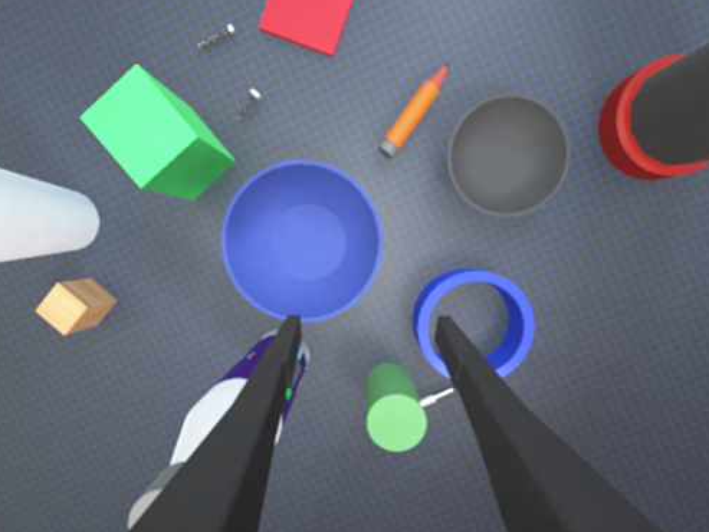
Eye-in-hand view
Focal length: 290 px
Relative to the camera, the cylinder seen at (393, 409) sits at a depth of 0.208 m.
The distance between the camera and the surface at (122, 120) comes out to 0.184 m.
The block seen at (157, 137) is at a depth of 0.185 m.
The straight-line distance between the bolt seen at (249, 104) and the plug seen at (432, 397) is 0.294 m.
